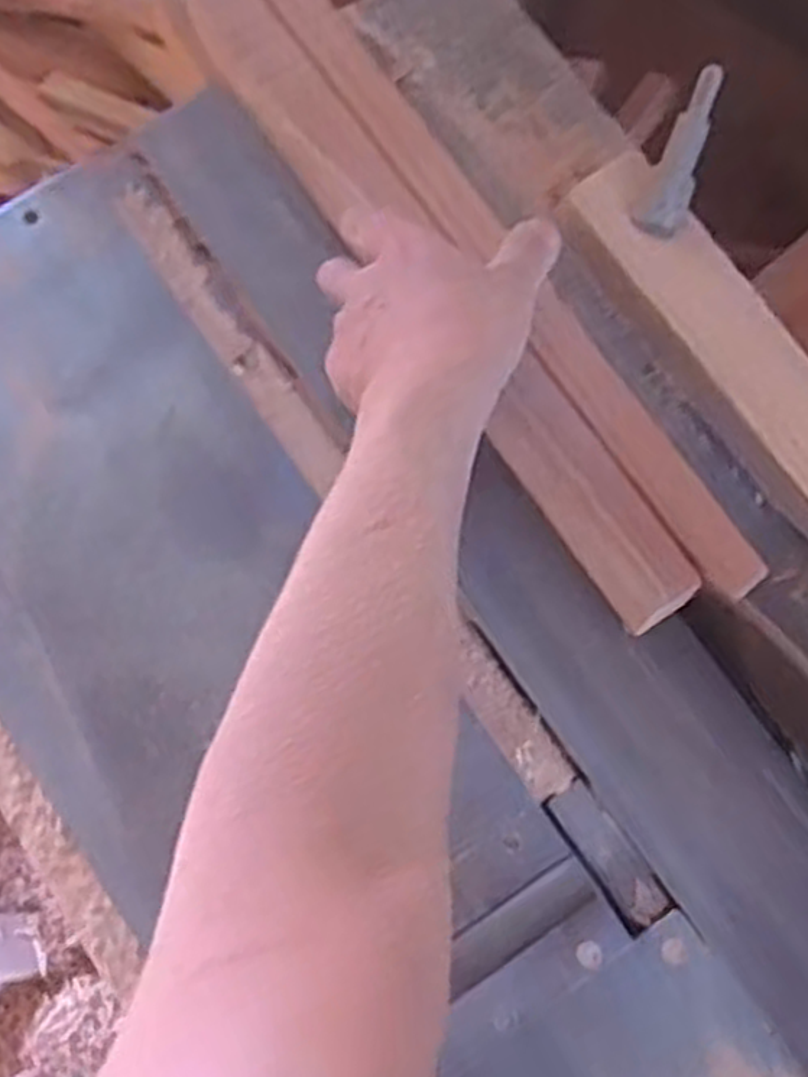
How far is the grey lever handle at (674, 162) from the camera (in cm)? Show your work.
Endpoints: (723, 70), (642, 231)
True size ≈ 9.6 cm
Apparent size = sqrt((723 - 642)^2 + (231 - 70)^2) = 180 px
Focal length ≈ 1030 px
Distance = focal length * true size / apparent size = 1030 * 9.6 / 180 = 54.9 cm
